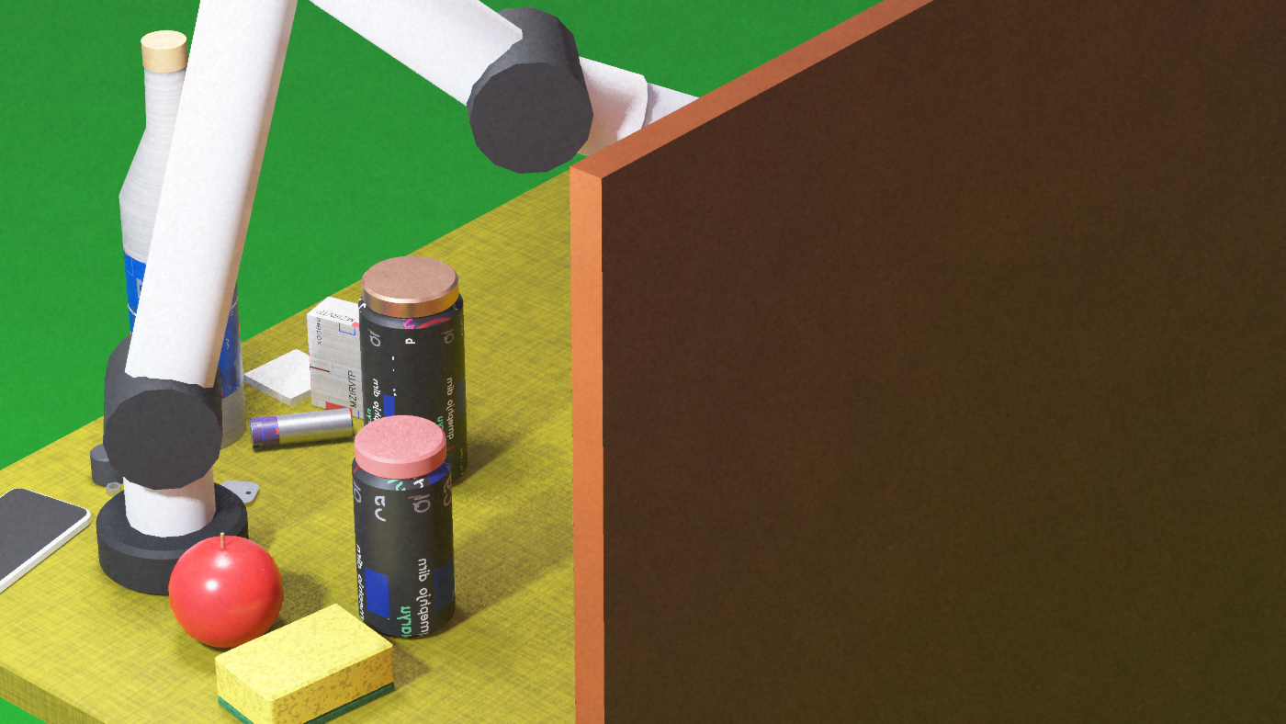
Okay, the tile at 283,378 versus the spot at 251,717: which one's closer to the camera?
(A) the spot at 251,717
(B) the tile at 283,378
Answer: (A) the spot at 251,717
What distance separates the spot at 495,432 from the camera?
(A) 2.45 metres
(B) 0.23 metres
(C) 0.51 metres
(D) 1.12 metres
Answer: (A) 2.45 metres
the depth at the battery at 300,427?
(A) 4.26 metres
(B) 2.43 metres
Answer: (B) 2.43 metres
